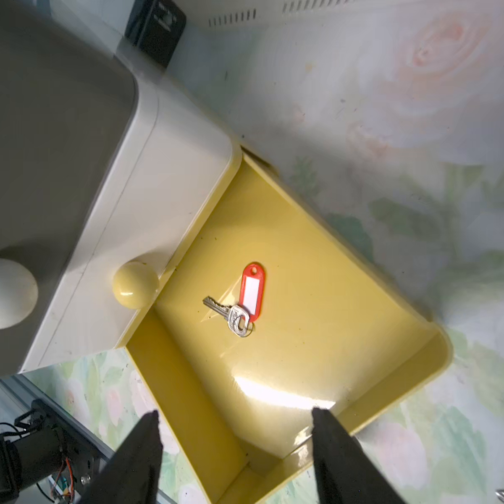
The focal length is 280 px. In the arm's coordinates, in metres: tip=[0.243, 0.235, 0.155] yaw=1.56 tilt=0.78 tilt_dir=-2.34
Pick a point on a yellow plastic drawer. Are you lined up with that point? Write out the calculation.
Yellow plastic drawer: at (340, 349)
Spot straight below the gripper: (341, 341)
Gap right in the image ~ -0.001 m
Gap up in the image ~ -0.005 m
Image right, in the arm's axes = (cos(yaw), sin(yaw)) = (cos(1.56), sin(1.56)) = (0.011, 1.000)
Image up, in the arm's axes = (-sin(yaw), cos(yaw)) = (-1.000, 0.011)
Move = gap right * image right + gap up * image up = -0.001 * (0.011, 1.000) + (-0.005) * (-1.000, 0.011) = (0.005, -0.001) m
New position = tip + move = (0.243, 0.235) + (0.005, -0.001) = (0.248, 0.234) m
Length of the move = sqrt(0.005**2 + (-0.001)**2) = 0.005 m
Lined up (within 0.02 m)? 0.005 < 0.02, so yes
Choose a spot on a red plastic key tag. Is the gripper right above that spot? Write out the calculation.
Red plastic key tag: at (251, 295)
Spot straight below the gripper: (341, 341)
Gap right in the image ~ -0.076 m
Gap up in the image ~ 0.029 m
Image right, in the arm's axes = (cos(yaw), sin(yaw)) = (cos(1.56), sin(1.56)) = (0.011, 1.000)
Image up, in the arm's axes = (-sin(yaw), cos(yaw)) = (-1.000, 0.011)
Move = gap right * image right + gap up * image up = -0.076 * (0.011, 1.000) + 0.029 * (-1.000, 0.011) = (-0.030, -0.076) m
New position = tip + move = (0.243, 0.235) + (-0.030, -0.076) = (0.213, 0.159) m
Length of the move = sqrt((-0.030)**2 + (-0.076)**2) = 0.082 m
Lined up (within 0.02 m)? 0.082 >= 0.02, so no
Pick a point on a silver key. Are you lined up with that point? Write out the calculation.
Silver key: at (237, 316)
Spot straight below the gripper: (341, 341)
Gap right in the image ~ -0.090 m
Gap up in the image ~ 0.011 m
Image right, in the arm's axes = (cos(yaw), sin(yaw)) = (cos(1.56), sin(1.56)) = (0.011, 1.000)
Image up, in the arm's axes = (-sin(yaw), cos(yaw)) = (-1.000, 0.011)
Move = gap right * image right + gap up * image up = -0.090 * (0.011, 1.000) + 0.011 * (-1.000, 0.011) = (-0.012, -0.090) m
New position = tip + move = (0.243, 0.235) + (-0.012, -0.090) = (0.231, 0.145) m
Length of the move = sqrt((-0.012)**2 + (-0.090)**2) = 0.091 m
Lined up (within 0.02 m)? 0.091 >= 0.02, so no
